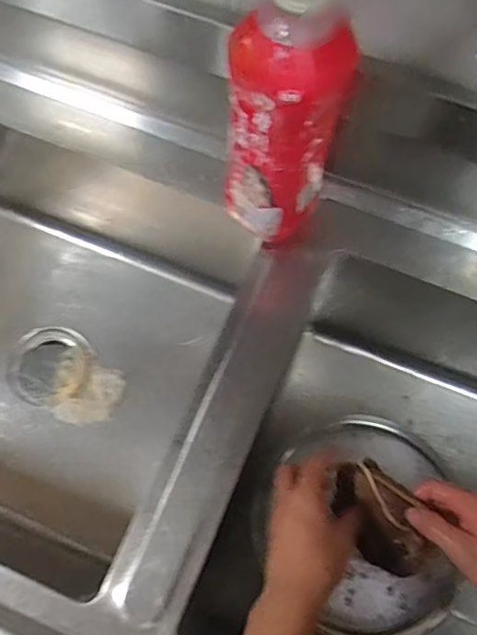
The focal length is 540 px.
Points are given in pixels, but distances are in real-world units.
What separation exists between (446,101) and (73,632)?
1.834 ft

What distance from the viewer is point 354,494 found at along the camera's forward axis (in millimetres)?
502

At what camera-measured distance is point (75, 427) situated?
0.732 metres

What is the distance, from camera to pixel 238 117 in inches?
16.97

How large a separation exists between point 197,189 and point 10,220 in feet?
1.201

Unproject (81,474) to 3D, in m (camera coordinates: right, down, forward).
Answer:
(-0.211, 0.212, 0.719)

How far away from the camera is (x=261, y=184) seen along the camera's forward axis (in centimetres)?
48.4

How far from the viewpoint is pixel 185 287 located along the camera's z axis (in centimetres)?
77.6

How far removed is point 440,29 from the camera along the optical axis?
45.4 centimetres

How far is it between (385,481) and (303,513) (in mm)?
90

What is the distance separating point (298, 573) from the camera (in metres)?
0.415

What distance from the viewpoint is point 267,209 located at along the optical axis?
513 mm

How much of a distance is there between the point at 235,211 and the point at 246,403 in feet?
0.640

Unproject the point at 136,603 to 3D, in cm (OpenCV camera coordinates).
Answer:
(-8.6, 24.0, 44.6)

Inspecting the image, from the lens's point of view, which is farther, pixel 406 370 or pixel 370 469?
pixel 406 370

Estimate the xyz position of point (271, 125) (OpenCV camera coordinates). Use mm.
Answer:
(26, -147, 414)

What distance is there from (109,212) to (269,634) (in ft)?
1.844

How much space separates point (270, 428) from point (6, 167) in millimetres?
547

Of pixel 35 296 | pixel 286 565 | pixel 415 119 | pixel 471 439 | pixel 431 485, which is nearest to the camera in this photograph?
pixel 286 565

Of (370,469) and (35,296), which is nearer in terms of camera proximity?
(370,469)

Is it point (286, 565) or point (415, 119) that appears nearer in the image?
point (286, 565)

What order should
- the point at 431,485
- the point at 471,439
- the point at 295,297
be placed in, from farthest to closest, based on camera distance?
1. the point at 471,439
2. the point at 295,297
3. the point at 431,485

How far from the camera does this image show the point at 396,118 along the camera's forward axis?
540 mm
